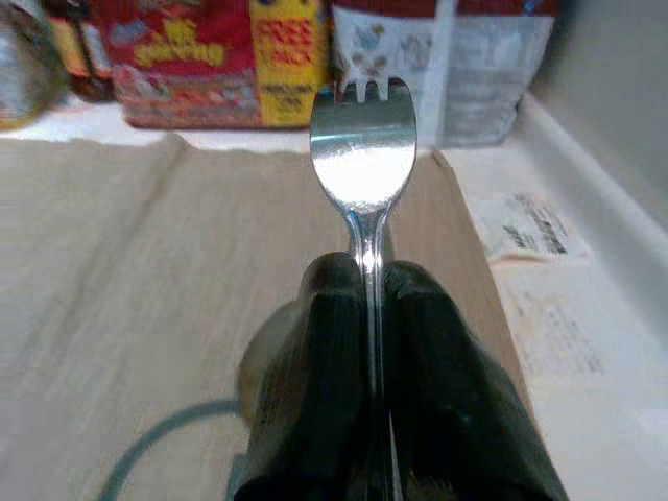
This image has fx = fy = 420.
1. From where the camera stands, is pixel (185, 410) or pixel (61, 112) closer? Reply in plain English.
Pixel (185, 410) sits closer.
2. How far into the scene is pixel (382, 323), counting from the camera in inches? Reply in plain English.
Roughly 3.2 inches from the viewpoint.
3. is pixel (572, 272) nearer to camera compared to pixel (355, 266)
Nope
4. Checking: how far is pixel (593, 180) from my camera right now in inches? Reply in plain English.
I'd estimate 9.9 inches.
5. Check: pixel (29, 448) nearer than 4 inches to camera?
Nope
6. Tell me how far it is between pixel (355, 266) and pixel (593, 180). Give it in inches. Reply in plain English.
Around 8.8 inches.
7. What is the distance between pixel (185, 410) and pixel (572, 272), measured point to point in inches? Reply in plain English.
8.4 inches
